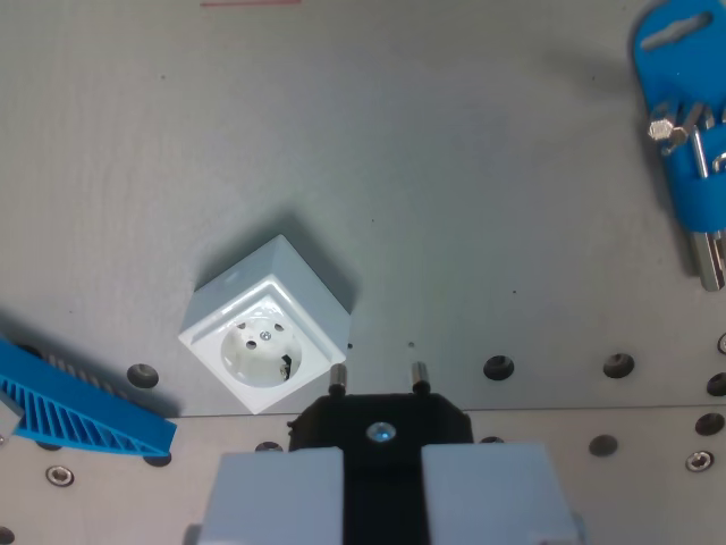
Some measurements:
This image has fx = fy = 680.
### Any idea how far the white socket at 268,329 is from point 260,142 (cm)?
9.2

### Can you tell how far point 411,30 is from the camera (cm)?
32.0

### How far off is point 598,92 from the grey table at 454,170 (cm)?
7.4

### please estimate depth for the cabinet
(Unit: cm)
No cabinet in view.

### Find the black plug and give the pixel.
382,427

